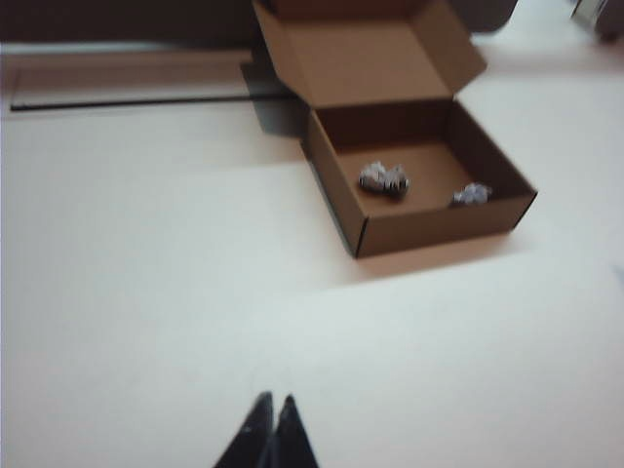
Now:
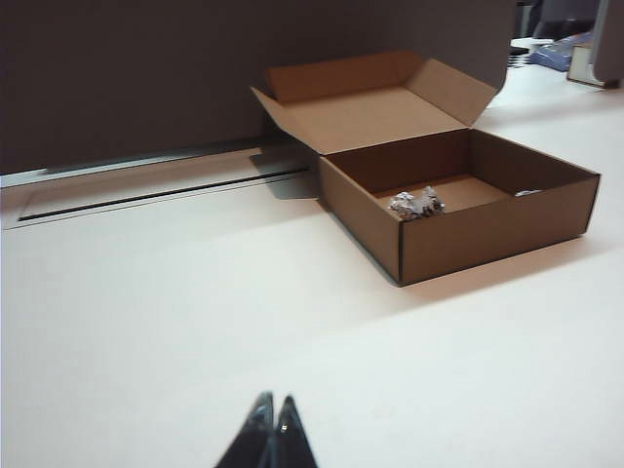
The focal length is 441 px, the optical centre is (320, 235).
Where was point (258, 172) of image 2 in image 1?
[248, 90]
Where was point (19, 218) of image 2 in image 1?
[10, 107]
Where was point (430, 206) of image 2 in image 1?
[396, 184]
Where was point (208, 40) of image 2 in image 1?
out of view
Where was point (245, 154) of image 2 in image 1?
[235, 58]
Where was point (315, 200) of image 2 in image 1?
[299, 142]
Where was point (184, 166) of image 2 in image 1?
[174, 63]
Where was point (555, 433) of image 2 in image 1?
[430, 400]
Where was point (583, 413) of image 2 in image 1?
[453, 388]
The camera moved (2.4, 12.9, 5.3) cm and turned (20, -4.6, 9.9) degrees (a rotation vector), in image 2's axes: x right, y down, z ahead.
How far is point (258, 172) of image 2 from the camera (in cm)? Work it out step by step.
In image 1: (248, 90)
Lens distortion: small
With the camera's turn undone = (248, 90) rotated by (-20, 4.6, -9.9) degrees = (277, 259)
Shift in y = 259 - 172 = 87 px
Pixels from centre = 259 - 235 = 24 px
Depth = (focal length * move down - pixels from centre * move ahead) / shift = (441 * 12.9 - 24 * 5.3) / 87 = (5688.9 - 127.2) / 87 = 5561.7 / 87 = 63.9 cm
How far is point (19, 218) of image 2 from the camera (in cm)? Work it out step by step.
In image 1: (10, 107)
Lens distortion: small
With the camera's turn undone = (10, 107) rotated by (-20, 4.6, -9.9) degrees = (62, 314)
Shift in y = 314 - 218 = 96 px
Pixels from centre = 314 - 235 = 79 px
Depth = (focal length * move down - pixels from centre * move ahead) / shift = (441 * 12.9 - 79 * 5.3) / 96 = (5688.9 - 418.7) / 96 = 5270.2 / 96 = 54.9 cm
